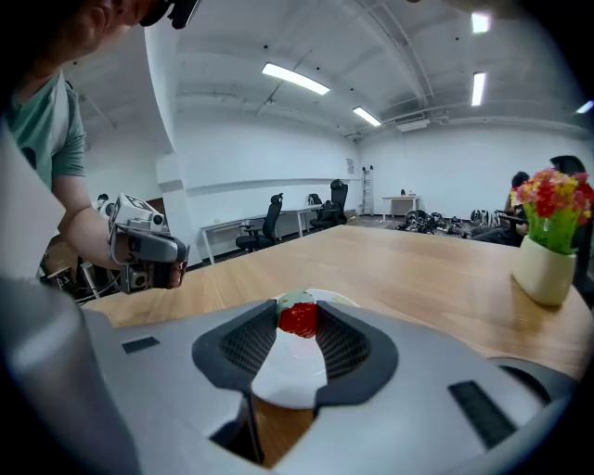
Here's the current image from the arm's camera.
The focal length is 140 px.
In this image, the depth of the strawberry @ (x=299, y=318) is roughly nine centimetres.
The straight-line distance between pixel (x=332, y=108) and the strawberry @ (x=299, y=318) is four hundred forty-eight centimetres.
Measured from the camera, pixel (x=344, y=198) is two hundred sixteen centimetres away.
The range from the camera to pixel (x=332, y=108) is two hundred eighty-six centimetres.
